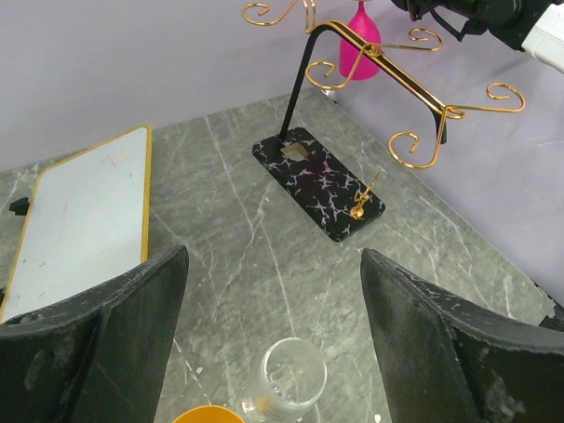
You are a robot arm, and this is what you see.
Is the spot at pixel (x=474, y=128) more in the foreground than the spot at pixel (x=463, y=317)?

No.

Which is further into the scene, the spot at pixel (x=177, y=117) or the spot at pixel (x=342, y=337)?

spot at pixel (x=177, y=117)

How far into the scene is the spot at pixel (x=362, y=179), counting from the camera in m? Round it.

0.76

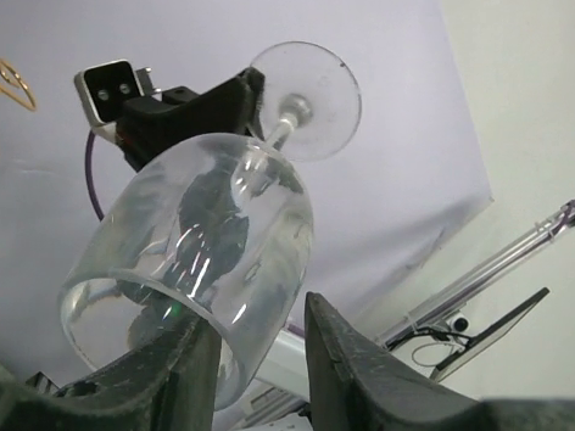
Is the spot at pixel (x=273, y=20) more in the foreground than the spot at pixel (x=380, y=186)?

Yes.

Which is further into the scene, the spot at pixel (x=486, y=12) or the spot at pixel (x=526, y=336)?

spot at pixel (x=526, y=336)

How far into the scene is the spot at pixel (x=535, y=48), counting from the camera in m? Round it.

0.92

